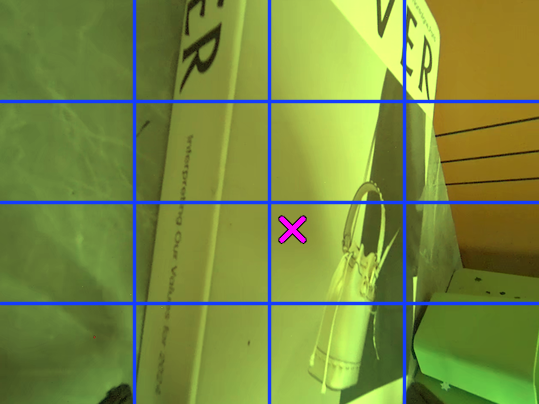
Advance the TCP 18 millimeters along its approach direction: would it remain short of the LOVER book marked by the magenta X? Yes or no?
Yes.
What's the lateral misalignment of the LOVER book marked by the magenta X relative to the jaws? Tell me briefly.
Roughly 10 millimeters right for the LOVER book marked by the magenta X.
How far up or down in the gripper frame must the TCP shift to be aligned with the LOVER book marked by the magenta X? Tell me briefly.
Should be 39 millimeters up.
